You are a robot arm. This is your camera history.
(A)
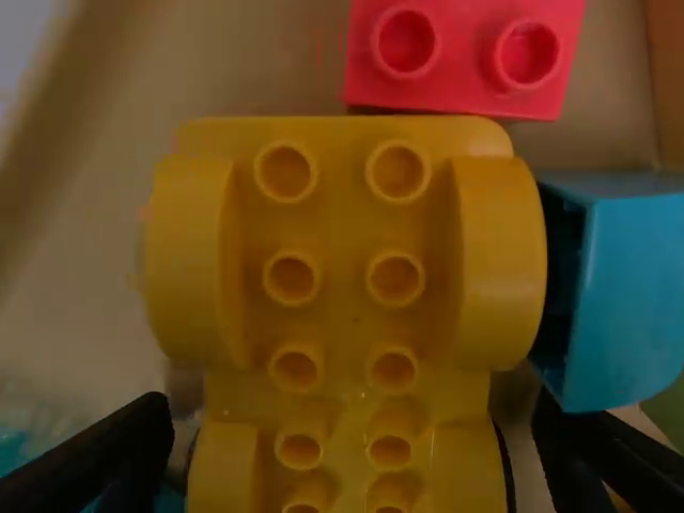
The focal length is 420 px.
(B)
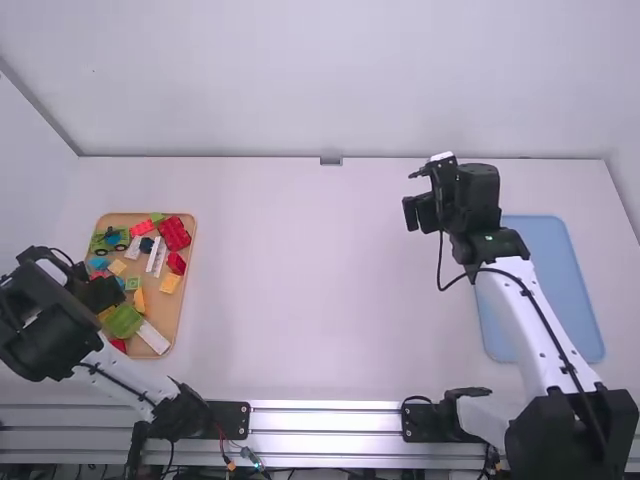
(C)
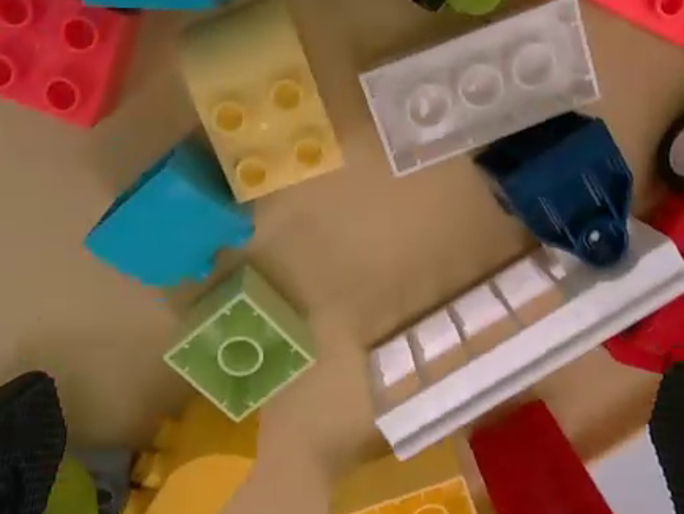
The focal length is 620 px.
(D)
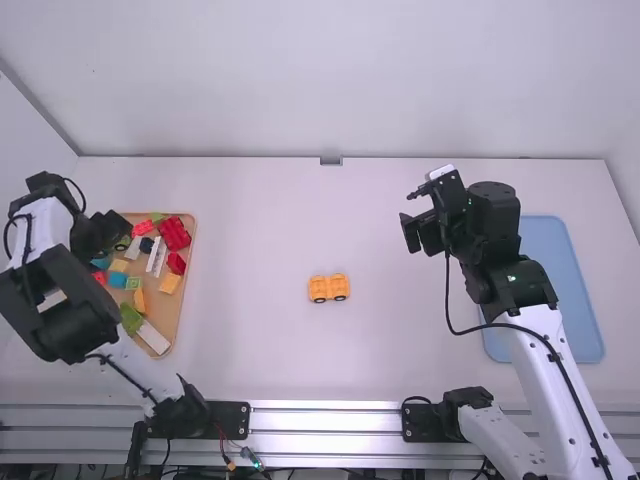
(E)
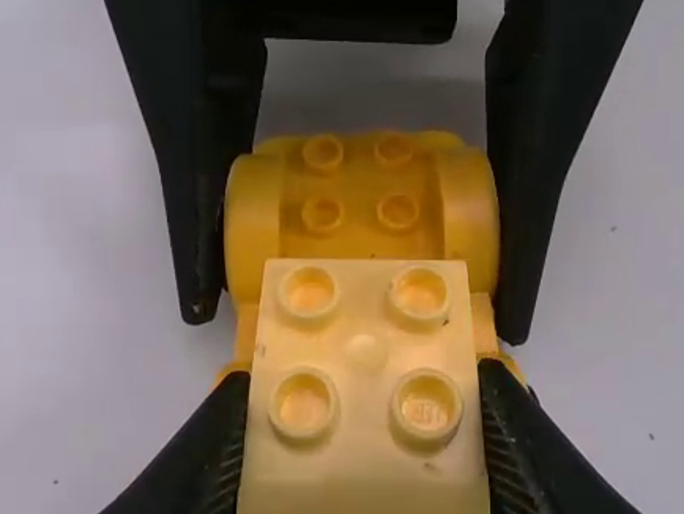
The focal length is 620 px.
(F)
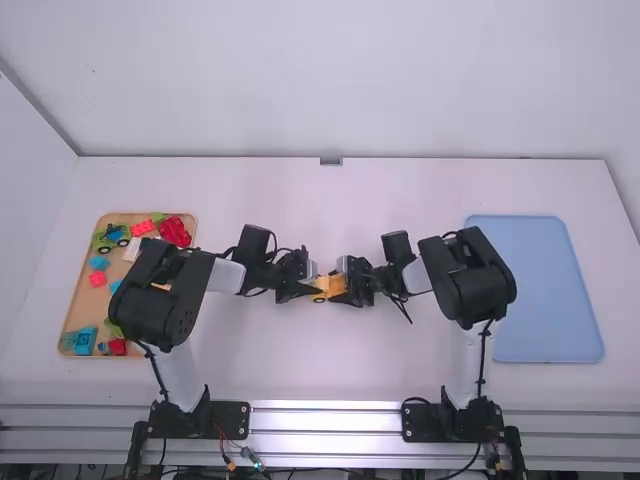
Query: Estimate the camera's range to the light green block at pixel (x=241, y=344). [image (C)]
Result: 189mm.
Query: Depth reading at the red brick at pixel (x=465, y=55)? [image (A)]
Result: 59mm.
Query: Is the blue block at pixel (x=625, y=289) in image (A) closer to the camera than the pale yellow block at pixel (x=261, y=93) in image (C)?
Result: Yes.
